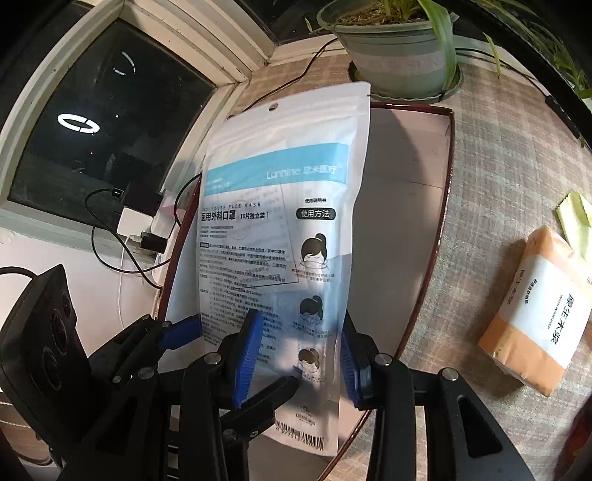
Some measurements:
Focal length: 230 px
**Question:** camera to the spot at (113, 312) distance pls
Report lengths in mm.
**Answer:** 286

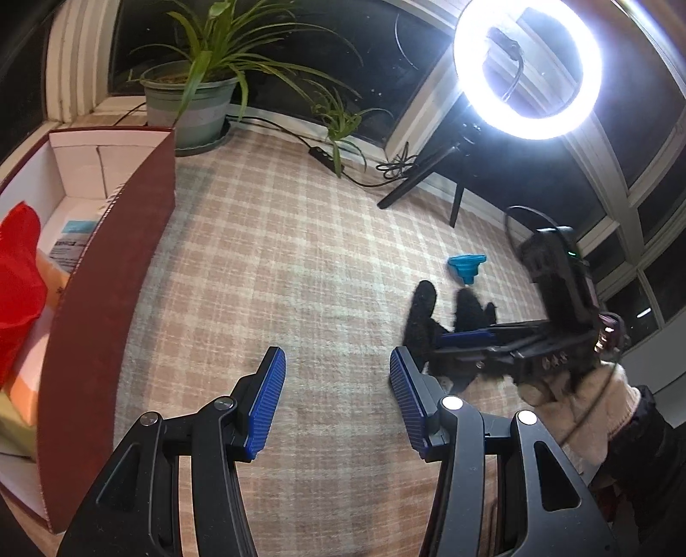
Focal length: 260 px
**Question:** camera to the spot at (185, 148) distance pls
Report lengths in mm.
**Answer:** 293

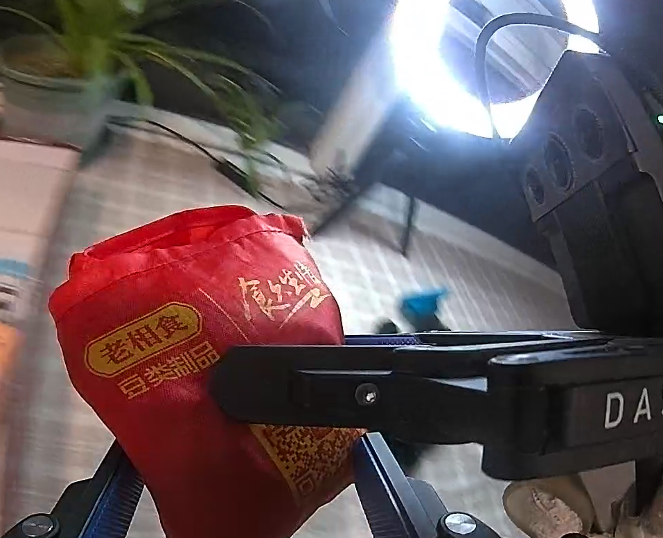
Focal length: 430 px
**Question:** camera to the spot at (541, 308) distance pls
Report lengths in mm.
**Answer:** 861

